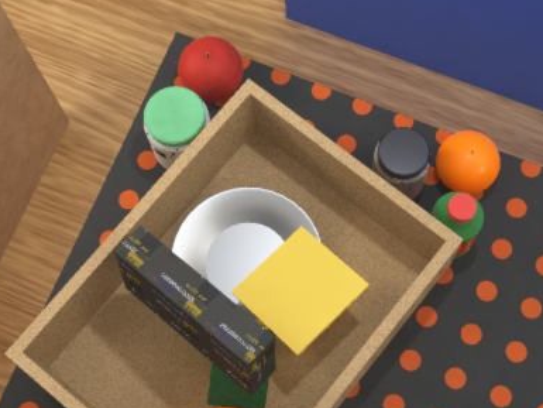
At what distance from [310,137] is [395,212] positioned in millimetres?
126

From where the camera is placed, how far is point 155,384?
1.229 m

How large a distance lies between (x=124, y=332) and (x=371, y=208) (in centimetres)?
32.1

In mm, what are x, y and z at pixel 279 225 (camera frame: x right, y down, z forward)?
(10, 25, 1270)

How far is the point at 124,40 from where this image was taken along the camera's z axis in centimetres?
205.4

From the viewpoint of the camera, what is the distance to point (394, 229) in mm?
1246

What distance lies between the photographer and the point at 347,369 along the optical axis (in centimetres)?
110.9

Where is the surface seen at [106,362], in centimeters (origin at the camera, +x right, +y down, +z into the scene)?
(-19.0, 18.2, 123.8)

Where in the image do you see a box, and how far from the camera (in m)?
(196, 309), 1.068 m

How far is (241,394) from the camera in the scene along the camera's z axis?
1.188 m

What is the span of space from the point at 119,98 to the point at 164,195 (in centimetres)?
87.4

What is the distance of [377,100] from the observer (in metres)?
1.999

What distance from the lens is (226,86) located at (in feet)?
4.195

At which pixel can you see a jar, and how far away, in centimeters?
[174, 122], 121.2 centimeters

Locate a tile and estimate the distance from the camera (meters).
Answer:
(299, 290), 1.173 meters

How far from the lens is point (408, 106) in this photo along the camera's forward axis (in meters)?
1.994
